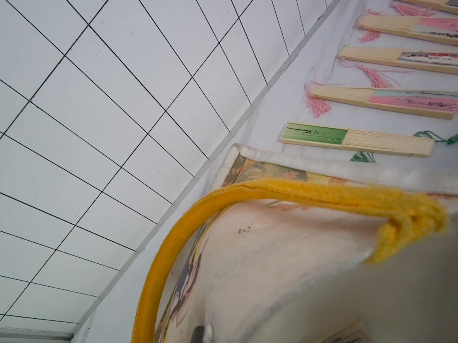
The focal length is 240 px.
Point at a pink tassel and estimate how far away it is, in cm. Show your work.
Pixel: (406, 9)
Opposite edges: (390, 6), (434, 14)
Span in the image = sqrt((434 - 390)**2 + (14 - 6)**2) = 45 px
Physical span ~ 7.2 cm
Distance = focal length * physical span / span in the image = 240 * 7.2 / 45 = 38.4 cm
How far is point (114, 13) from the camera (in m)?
0.342
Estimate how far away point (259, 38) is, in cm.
48.3
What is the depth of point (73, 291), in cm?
50.6
